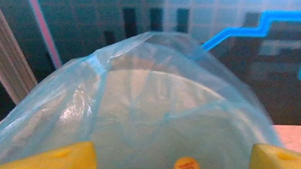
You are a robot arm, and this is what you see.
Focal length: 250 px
(1) Determine the axial distance between the fingertips and the liner seen at [157, 49].
Solution: 18.5 cm forward.
(2) Check whether the liner seen at [157, 49] lies right of the TCP.
Solution: No.
